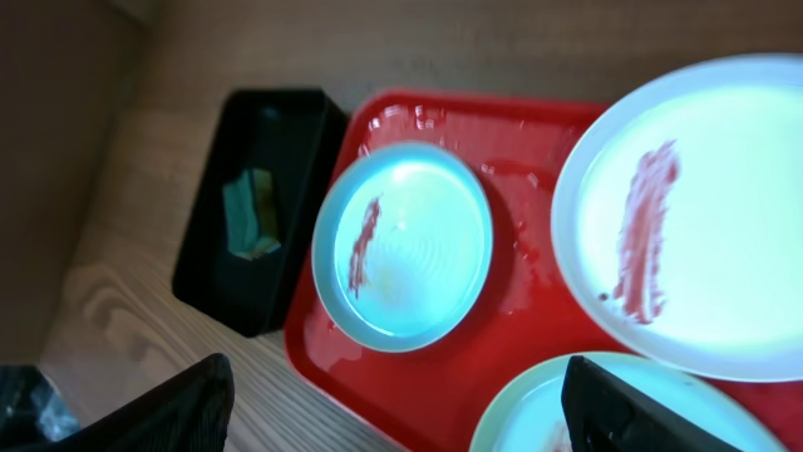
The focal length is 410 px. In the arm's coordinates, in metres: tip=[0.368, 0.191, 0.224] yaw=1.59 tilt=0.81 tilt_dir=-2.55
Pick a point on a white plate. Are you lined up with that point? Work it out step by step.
White plate: pixel (703, 215)
Spot straight below the gripper: (558, 336)
Error right in the image ~ 0.094 m
Error up in the image ~ 0.076 m
Image right, in the arm's axes = (cos(yaw), sin(yaw)) = (cos(1.59), sin(1.59)) = (-0.019, 1.000)
Image up, in the arm's axes = (-sin(yaw), cos(yaw)) = (-1.000, -0.019)
Move = error right * image right + error up * image up = 0.094 * (-0.019, 1.000) + 0.076 * (-1.000, -0.019) = (-0.078, 0.093) m
Target = tip + move = (0.368, 0.191) + (-0.078, 0.093) = (0.290, 0.284) m
Length of the move = sqrt((-0.078)**2 + 0.093**2) = 0.121 m
Lined up (within 0.02 m)? 0.121 >= 0.02, so no
